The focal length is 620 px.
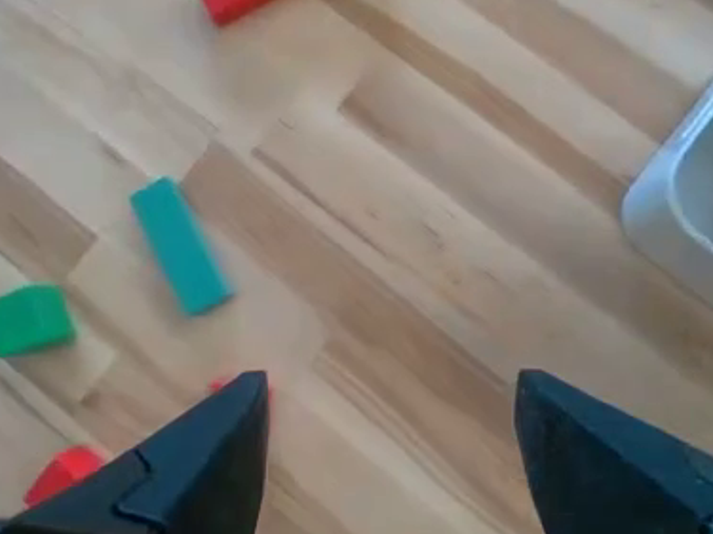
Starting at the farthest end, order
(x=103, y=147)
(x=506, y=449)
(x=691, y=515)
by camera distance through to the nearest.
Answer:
(x=103, y=147) → (x=506, y=449) → (x=691, y=515)

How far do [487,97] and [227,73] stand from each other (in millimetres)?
144

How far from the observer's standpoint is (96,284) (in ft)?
1.117

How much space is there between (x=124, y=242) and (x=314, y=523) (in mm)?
187

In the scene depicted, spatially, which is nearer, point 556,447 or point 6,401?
point 556,447

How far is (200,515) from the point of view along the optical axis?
0.225 ft

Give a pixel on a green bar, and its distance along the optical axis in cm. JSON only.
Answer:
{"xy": [181, 244], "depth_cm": 32.7}

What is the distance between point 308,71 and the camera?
1.128ft

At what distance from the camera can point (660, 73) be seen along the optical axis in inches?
13.19

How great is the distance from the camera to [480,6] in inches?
13.47

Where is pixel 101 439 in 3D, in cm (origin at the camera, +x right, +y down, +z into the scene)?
(-14.2, 9.6, 33.4)

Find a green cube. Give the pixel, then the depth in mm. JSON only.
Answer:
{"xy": [25, 320], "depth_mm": 311}

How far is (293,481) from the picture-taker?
327mm

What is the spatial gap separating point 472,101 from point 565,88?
0.050 m

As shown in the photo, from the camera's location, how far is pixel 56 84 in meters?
0.350

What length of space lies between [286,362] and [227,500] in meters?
0.256

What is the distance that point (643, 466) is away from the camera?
0.070 meters

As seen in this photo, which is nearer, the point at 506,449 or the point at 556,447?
the point at 556,447

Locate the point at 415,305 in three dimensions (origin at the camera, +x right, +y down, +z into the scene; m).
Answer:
(0.031, 0.021, 0.331)
